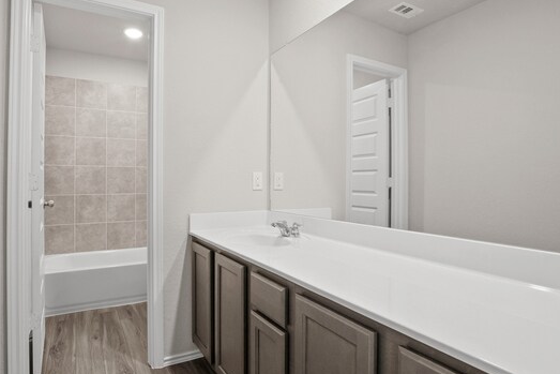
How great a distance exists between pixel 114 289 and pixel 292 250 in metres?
2.16

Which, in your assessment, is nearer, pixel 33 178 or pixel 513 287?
pixel 513 287

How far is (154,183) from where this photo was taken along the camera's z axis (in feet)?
6.28

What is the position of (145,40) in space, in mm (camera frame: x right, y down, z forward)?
(-1292, -1402, 3146)

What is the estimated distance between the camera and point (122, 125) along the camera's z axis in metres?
3.60

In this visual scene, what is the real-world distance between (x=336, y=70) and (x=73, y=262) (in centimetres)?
313

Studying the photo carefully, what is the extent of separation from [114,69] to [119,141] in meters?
0.79

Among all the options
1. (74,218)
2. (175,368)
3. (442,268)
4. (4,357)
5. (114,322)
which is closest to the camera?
(442,268)

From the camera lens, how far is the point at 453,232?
123 centimetres

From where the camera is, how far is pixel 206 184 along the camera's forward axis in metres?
2.09

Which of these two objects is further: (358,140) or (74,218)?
(74,218)

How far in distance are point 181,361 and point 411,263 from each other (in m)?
1.52

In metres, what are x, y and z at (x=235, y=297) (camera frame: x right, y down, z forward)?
(-0.20, 0.48, 1.47)

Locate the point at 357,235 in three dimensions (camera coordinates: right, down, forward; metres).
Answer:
(0.36, 0.23, 1.62)

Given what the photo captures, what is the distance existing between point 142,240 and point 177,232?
1900 mm

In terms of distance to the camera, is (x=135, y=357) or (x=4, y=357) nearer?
(x=4, y=357)

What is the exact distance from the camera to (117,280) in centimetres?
293

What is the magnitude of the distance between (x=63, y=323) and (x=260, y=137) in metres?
2.11

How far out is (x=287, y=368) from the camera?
43.8 inches

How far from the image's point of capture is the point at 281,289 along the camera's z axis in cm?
114

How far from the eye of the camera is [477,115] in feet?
3.74

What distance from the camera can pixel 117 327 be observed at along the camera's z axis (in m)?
2.50

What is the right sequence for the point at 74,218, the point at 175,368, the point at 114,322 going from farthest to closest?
the point at 74,218
the point at 114,322
the point at 175,368
